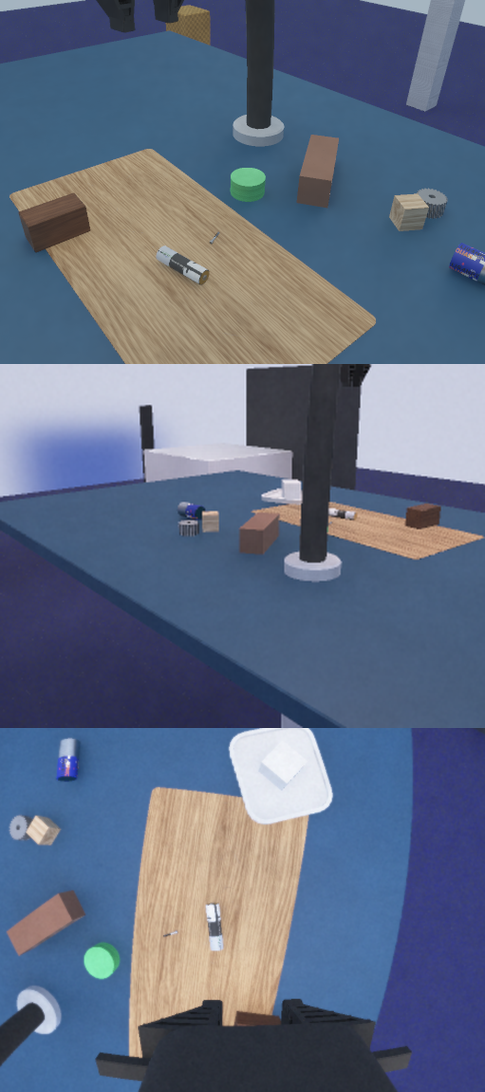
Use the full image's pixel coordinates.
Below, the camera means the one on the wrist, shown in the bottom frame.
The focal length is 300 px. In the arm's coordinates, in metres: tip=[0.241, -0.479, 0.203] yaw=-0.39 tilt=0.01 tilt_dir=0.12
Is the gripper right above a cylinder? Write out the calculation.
Cylinder: pixel (102, 960)
Going straight down, the gripper lands at: (238, 915)
Error right in the picture ≈ -0.199 m
Error up in the picture ≈ -0.062 m
Picture right, in the arm's axes = (cos(yaw), sin(yaw)) = (cos(-0.39), sin(-0.39)) = (0.925, -0.380)
Picture up, in the arm's axes = (-sin(yaw), cos(yaw)) = (0.380, 0.925)
Move = error right × picture right + error up × picture up = -0.199 × (0.925, -0.380) + (-0.062) × (0.380, 0.925) = (-0.208, 0.018) m
New position = tip + move = (0.241, -0.479) + (-0.208, 0.018) = (0.033, -0.461) m
Distance to move = √((-0.208)² + 0.018²) = 0.209 m
Lined up (within 0.02 m)? 0.209 ≥ 0.02, so no
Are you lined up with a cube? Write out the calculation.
Cube: pixel (281, 765)
Going straight down, the gripper lands at: (238, 915)
Error right in the picture ≈ 0.054 m
Error up in the picture ≈ 0.202 m
Picture right, in the arm's axes = (cos(yaw), sin(yaw)) = (cos(-0.39), sin(-0.39)) = (0.925, -0.380)
Picture up, in the arm's axes = (-sin(yaw), cos(yaw)) = (0.380, 0.925)
Move = error right × picture right + error up × picture up = 0.054 × (0.925, -0.380) + 0.202 × (0.380, 0.925) = (0.127, 0.166) m
New position = tip + move = (0.241, -0.479) + (0.127, 0.166) = (0.368, -0.313) m
Distance to move = √(0.127² + 0.166²) = 0.209 m
Lined up (within 0.02 m)? 0.209 ≥ 0.02, so no
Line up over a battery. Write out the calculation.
Battery: pixel (214, 926)
Going straight down, the gripper lands at: (238, 915)
Error right in the picture ≈ -0.032 m
Error up in the picture ≈ -0.012 m
Picture right, in the arm's axes = (cos(yaw), sin(yaw)) = (cos(-0.39), sin(-0.39)) = (0.925, -0.380)
Picture up, in the arm's axes = (-sin(yaw), cos(yaw)) = (0.380, 0.925)
Move = error right × picture right + error up × picture up = -0.032 × (0.925, -0.380) + (-0.012) × (0.380, 0.925) = (-0.034, 0.001) m
New position = tip + move = (0.241, -0.479) + (-0.034, 0.001) = (0.207, -0.478) m
Distance to move = √((-0.034)² + 0.001²) = 0.034 m
Lined up already (within 0.02 m)? 0.034 ≥ 0.02, so no
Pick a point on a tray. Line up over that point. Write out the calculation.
Tray: pixel (267, 795)
Going straight down, the gripper lands at: (238, 915)
Error right in the picture ≈ 0.040 m
Error up in the picture ≈ 0.170 m
Picture right, in the arm's axes = (cos(yaw), sin(yaw)) = (cos(-0.39), sin(-0.39)) = (0.925, -0.380)
Picture up, in the arm's axes = (-sin(yaw), cos(yaw)) = (0.380, 0.925)
Move = error right × picture right + error up × picture up = 0.040 × (0.925, -0.380) + 0.170 × (0.380, 0.925) = (0.102, 0.142) m
New position = tip + move = (0.241, -0.479) + (0.102, 0.142) = (0.343, -0.337) m
Distance to move = √(0.102² + 0.142²) = 0.175 m
Lined up already (within 0.02 m)? 0.175 ≥ 0.02, so no
